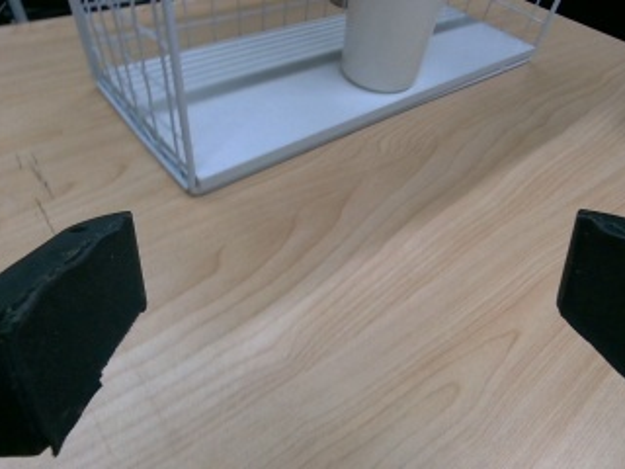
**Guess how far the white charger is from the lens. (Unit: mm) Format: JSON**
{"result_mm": null}

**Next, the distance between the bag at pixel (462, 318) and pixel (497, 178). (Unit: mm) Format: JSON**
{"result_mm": null}

